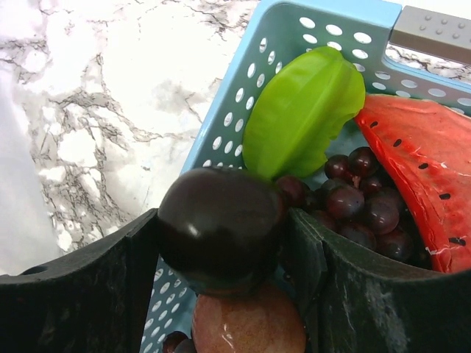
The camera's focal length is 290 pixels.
In the left-right direction, the reddish round fruit at <262, 323> is displaced from the claw by 0.02 m to the right.
Distance from the claw tips to the watermelon wedge is estimated at 0.11 m.
The side offset from the fingertips to the light-blue basket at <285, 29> works out to 0.04 m to the right.
